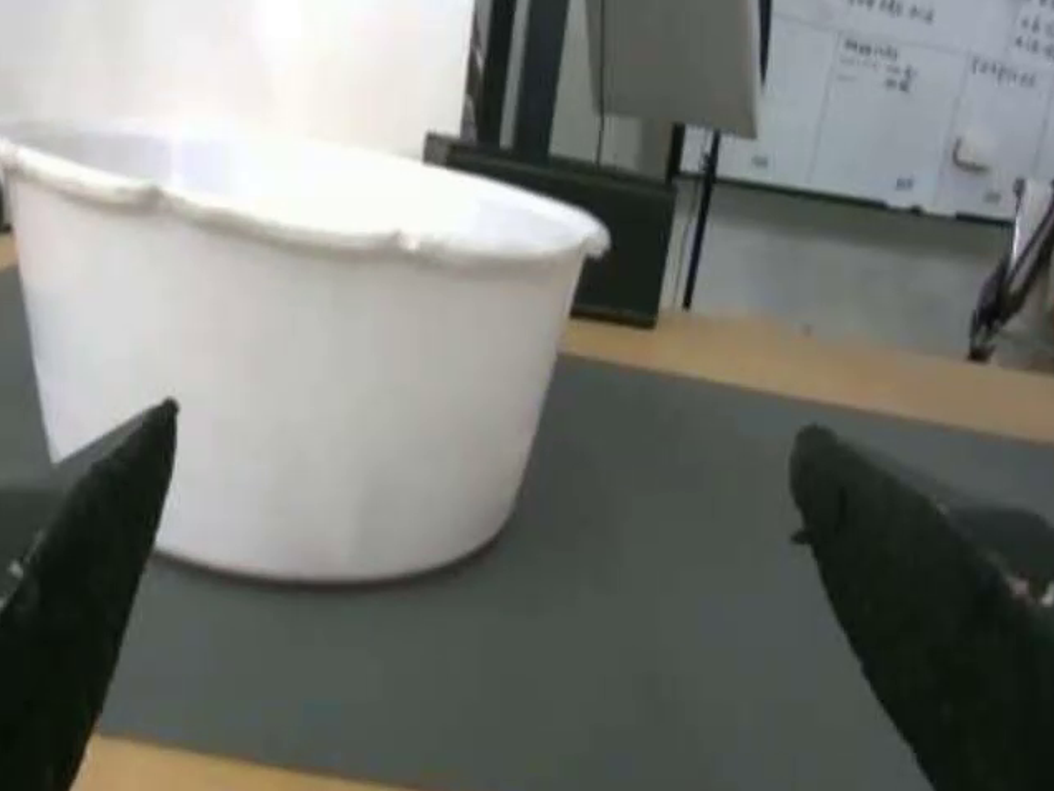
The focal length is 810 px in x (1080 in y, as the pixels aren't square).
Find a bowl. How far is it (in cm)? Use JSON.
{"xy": [295, 366], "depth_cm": 24.2}
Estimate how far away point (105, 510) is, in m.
0.10
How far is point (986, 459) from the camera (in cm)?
53.0
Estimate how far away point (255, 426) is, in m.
0.25
